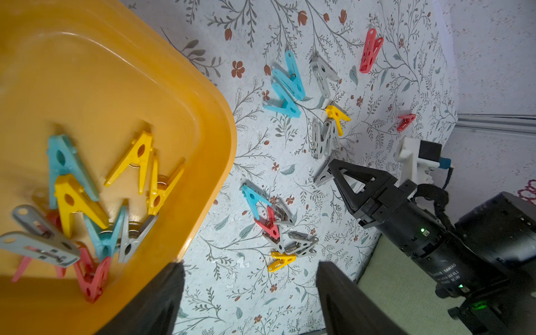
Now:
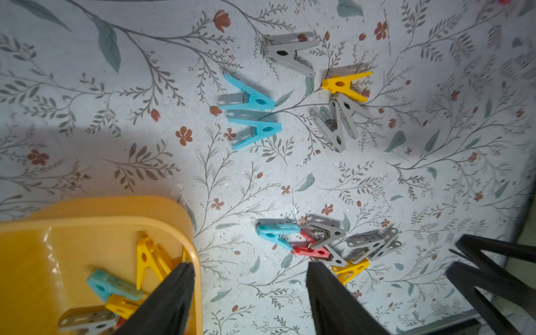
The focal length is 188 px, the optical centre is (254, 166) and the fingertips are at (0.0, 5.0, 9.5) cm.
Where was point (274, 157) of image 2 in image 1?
[281, 135]
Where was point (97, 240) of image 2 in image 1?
[90, 101]
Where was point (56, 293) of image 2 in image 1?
out of view
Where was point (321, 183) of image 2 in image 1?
[296, 176]
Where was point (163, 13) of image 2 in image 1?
out of view
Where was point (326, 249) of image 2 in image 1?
[278, 232]
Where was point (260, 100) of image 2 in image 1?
[298, 86]
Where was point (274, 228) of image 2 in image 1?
[255, 193]
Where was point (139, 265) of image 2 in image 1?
[129, 157]
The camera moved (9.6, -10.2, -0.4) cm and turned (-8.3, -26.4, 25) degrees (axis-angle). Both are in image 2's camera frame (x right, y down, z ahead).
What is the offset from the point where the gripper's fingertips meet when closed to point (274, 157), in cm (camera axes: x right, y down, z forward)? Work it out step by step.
Match in image 1: (281, 135)
Lens distortion: small
Corrected for the turn = (281, 135) rotated by (8.3, 26.4, -25) degrees = (356, 66)
Parallax in y = 66 − 157 = -91 px
Pixels from centre = 66 − 166 = -100 px
Depth = (focal length × move down − pixels from centre × move ahead) ÷ parallax = (188 × (-10.2) − (-100) × (-0.4)) ÷ (-91) = (-1917.6 − 40) ÷ (-91) = -1957.6 ÷ (-91) = 21.5 cm
Right of the camera ≈ 2.2 cm
Down from the camera ≈ -0.9 cm
Offset = (right, down, depth) − fingertips = (2.2, -0.9, 21.5) − (0.0, 5.0, 9.5) = (2.2, -5.9, 12.0) cm
Would closing now pinch that exact spot? no
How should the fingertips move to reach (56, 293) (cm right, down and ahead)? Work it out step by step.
Match in image 1: out of view, so can't triangulate
Depth ≈ 19.6 cm
Right of the camera ≈ -20.8 cm
Down from the camera ≈ 12.6 cm
Offset = (right, down, depth) − fingertips = (-20.8, 12.6, 19.6) − (0.0, 5.0, 9.5) = (-20.8, 7.6, 10.1) cm
Would closing now pinch that exact spot? no
